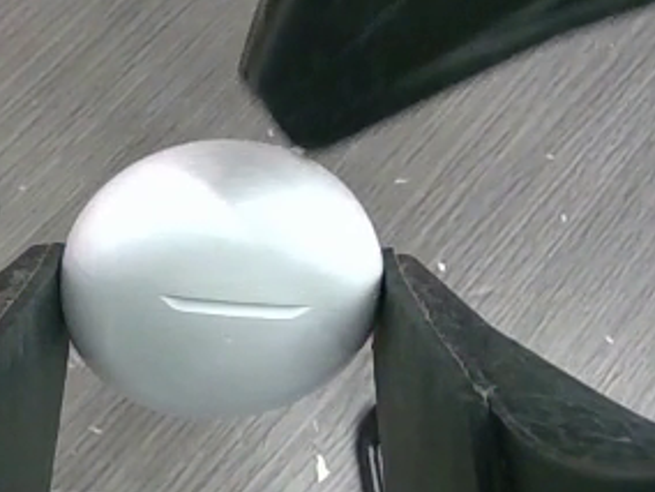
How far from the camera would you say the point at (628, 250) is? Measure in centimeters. About 33.1 centimeters
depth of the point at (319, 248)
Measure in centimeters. About 12.8 centimeters
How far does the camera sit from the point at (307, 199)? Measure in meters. About 0.128 meters
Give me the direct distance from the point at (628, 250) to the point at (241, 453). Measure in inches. About 6.0 inches
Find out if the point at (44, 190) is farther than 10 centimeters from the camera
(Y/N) Y
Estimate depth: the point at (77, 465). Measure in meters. About 0.278 meters
